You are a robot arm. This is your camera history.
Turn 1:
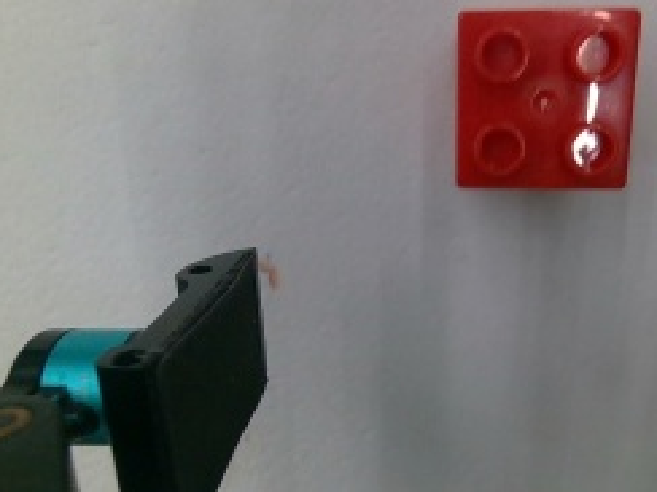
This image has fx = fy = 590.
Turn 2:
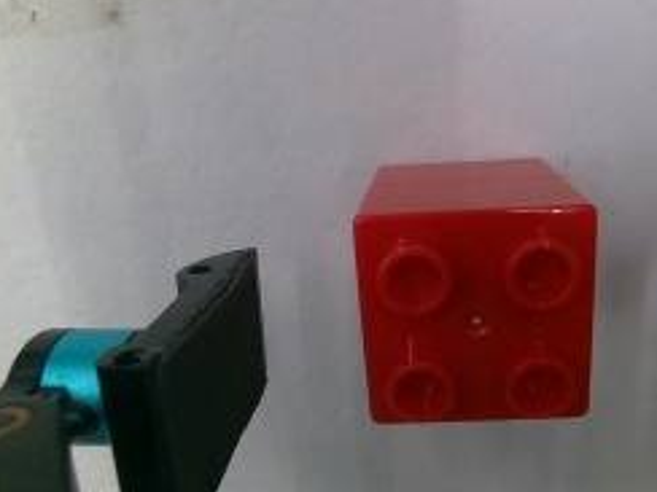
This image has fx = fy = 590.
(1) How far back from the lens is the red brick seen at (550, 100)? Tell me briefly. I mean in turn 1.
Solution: Maybe 3.8 inches.
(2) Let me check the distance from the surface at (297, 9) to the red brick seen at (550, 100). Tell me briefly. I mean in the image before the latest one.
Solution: About 3.0 inches, straight-line.
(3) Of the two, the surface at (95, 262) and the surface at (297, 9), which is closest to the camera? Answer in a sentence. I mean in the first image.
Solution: It looks like the surface at (297, 9) is nearer.
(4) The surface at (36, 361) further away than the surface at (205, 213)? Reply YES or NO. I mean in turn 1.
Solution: NO
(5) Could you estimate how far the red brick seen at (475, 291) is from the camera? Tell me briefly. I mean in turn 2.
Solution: Estimated at 2.8 inches.
